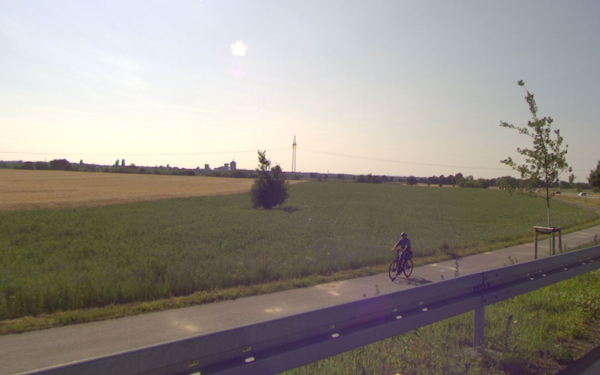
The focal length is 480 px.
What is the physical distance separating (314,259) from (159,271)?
659 cm

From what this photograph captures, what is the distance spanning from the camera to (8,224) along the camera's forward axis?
26.2m

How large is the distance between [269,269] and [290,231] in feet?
42.3

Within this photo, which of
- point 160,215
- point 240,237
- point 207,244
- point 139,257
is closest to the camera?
point 139,257

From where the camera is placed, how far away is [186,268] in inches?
614

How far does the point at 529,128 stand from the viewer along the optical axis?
15344mm

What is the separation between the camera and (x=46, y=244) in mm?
18624

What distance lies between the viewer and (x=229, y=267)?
16.7m

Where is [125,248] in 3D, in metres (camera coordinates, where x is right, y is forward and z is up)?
(-7.01, 19.36, -2.34)

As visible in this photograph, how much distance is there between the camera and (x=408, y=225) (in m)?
40.3

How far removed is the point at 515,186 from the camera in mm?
15675

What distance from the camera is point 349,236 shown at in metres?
27.4

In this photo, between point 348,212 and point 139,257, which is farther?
point 348,212

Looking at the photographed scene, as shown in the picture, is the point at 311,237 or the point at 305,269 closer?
the point at 305,269

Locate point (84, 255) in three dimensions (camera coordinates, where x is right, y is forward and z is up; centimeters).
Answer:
(-792, 1763, -242)

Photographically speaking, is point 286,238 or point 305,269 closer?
point 305,269

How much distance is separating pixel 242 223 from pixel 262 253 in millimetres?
12336

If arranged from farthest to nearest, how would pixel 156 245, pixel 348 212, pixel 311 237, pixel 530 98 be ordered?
pixel 348 212
pixel 311 237
pixel 156 245
pixel 530 98

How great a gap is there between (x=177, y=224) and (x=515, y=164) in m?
21.4

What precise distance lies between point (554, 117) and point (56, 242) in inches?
713

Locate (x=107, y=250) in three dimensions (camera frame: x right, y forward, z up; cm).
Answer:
(-740, 1846, -231)

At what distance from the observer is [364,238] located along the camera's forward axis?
28.3 metres

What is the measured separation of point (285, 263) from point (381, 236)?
14.1 metres
